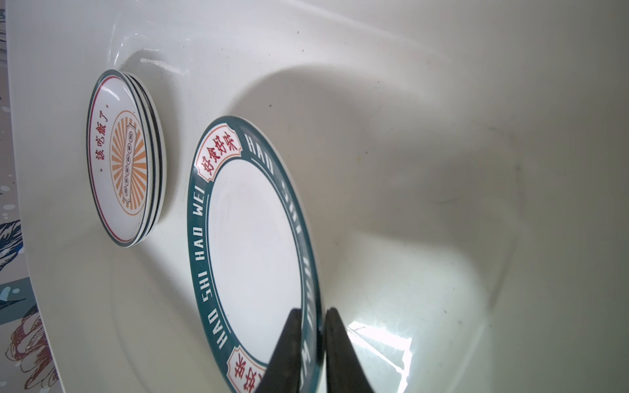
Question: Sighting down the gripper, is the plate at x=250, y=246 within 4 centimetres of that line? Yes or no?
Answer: no

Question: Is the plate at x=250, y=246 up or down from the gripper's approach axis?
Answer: down

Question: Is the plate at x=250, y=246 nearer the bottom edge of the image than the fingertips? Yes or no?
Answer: no

